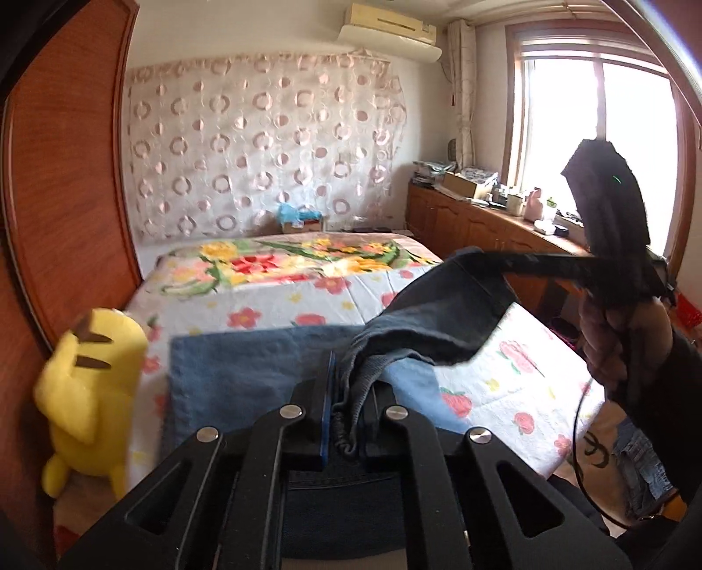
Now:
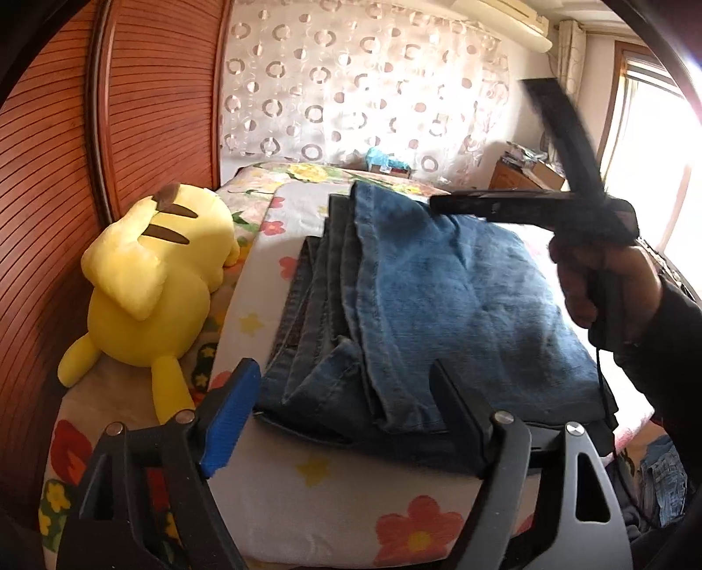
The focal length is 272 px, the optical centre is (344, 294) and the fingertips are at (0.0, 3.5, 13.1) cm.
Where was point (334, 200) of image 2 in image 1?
[172, 347]
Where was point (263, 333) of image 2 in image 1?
[148, 463]
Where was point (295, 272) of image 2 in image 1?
[164, 409]
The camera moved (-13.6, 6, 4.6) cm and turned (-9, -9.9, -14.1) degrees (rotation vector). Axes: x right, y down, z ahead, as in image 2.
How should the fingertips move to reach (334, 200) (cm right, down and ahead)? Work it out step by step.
Same point in image 1: (172, 347)
Lens distortion: too large to triangulate
Estimated depth ≈ 23.2 cm
Right of the camera ≈ -0.8 cm
Down from the camera ≈ -8.3 cm
From the fingertips = (right, down, depth) - fingertips = (-0.8, -8.3, 23.2) - (0.0, 3.5, 13.1) = (-0.8, -11.8, 10.1) cm
Between the fingers? no
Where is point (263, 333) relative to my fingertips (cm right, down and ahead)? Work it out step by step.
Same point in image 1: (148, 463)
Lens distortion: too large to triangulate
Estimated depth ≈ 18.6 cm
Right of the camera ≈ -5.8 cm
Down from the camera ≈ 2.8 cm
From the fingertips = (right, down, depth) - fingertips = (-5.8, 2.8, 18.6) - (0.0, 3.5, 13.1) = (-5.8, -0.7, 5.5) cm
Between the fingers? no
